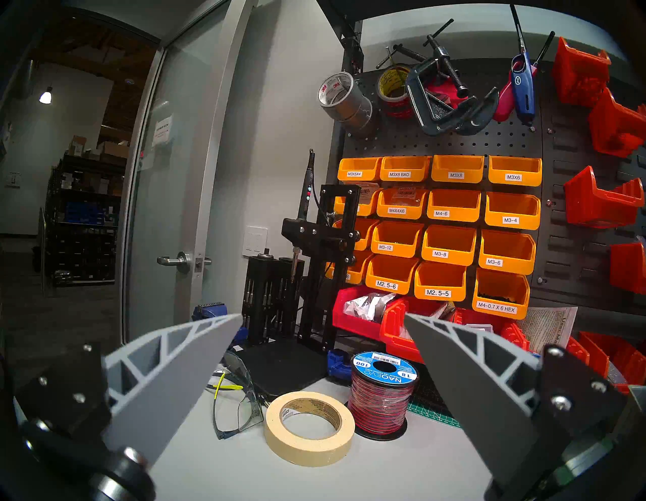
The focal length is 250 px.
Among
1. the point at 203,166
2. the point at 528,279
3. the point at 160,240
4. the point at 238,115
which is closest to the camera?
the point at 528,279

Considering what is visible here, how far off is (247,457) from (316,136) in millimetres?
841

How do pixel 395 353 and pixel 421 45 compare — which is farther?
pixel 421 45

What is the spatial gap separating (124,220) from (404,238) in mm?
1681

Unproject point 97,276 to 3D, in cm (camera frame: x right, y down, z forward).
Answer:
(-318.3, 35.1, 297.2)

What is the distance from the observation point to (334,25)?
574mm

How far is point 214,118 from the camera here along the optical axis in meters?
0.875

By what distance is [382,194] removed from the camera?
1.673 feet

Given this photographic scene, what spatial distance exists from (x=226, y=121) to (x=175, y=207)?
0.464 m

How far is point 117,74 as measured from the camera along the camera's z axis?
3.207 meters

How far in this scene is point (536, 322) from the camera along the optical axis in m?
0.359

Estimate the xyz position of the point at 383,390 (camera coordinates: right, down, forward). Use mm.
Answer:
(78, 178, 300)

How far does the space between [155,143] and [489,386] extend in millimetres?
1667

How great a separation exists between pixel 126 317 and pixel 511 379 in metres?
1.973

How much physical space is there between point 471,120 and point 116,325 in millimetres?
2116

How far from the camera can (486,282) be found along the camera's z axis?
42.8 centimetres

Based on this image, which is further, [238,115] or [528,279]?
[238,115]

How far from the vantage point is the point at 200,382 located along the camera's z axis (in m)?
0.081

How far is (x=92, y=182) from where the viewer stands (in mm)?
2903

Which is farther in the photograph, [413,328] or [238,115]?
[238,115]

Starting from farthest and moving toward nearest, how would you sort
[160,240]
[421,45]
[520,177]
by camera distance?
1. [160,240]
2. [421,45]
3. [520,177]

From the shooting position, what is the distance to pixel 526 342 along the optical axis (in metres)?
0.295

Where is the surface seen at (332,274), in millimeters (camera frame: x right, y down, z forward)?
(23, 50, 542)
